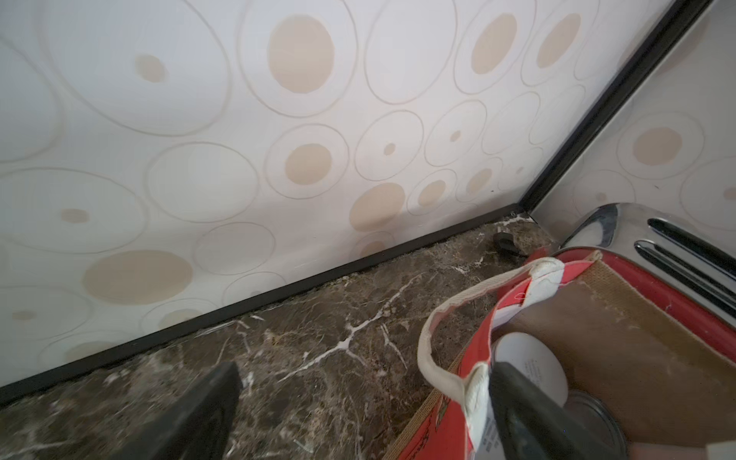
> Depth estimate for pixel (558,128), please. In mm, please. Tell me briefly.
Pixel (558,128) is at a depth of 488 mm.
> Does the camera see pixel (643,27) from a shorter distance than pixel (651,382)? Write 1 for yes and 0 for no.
0
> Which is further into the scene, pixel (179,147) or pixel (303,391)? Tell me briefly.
Of pixel (179,147) and pixel (303,391), the one with the larger depth is pixel (303,391).
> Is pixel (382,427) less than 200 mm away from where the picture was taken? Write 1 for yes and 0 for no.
0
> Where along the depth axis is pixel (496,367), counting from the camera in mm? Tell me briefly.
Measured from the camera, pixel (496,367) is 92 mm away.
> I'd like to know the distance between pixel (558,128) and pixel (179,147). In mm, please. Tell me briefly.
Pixel (558,128) and pixel (179,147) sit about 603 mm from each other.
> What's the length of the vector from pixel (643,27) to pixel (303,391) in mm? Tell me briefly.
From pixel (643,27) to pixel (303,391) it is 698 mm.
